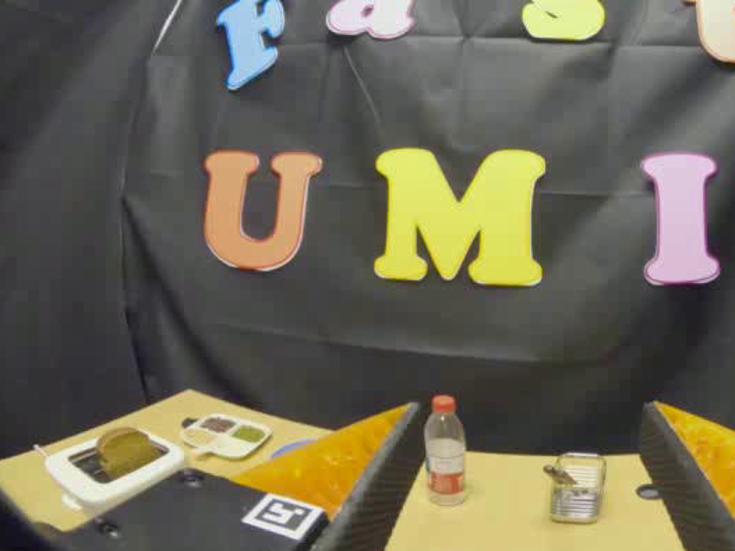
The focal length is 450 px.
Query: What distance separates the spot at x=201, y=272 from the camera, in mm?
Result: Estimated at 1114 mm.
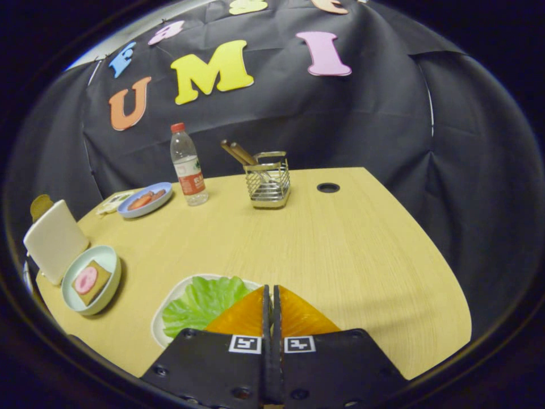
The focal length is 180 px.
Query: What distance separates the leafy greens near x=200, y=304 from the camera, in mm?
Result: Estimated at 169 mm.
